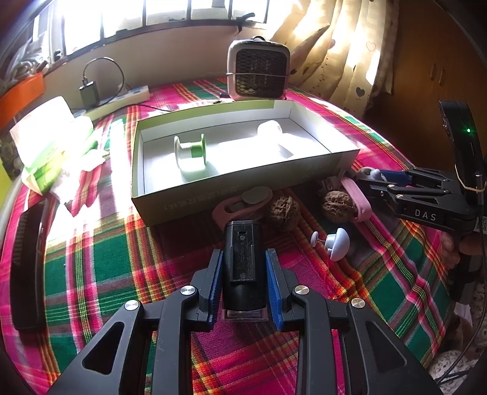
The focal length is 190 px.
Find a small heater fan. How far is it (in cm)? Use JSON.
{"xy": [257, 65], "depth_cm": 26.6}
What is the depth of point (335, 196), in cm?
14.7
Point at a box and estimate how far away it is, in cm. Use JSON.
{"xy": [232, 142], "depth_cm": 22.5}
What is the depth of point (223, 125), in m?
0.253
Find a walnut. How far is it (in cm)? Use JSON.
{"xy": [283, 214], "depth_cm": 13.5}
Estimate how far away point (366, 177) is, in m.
0.171
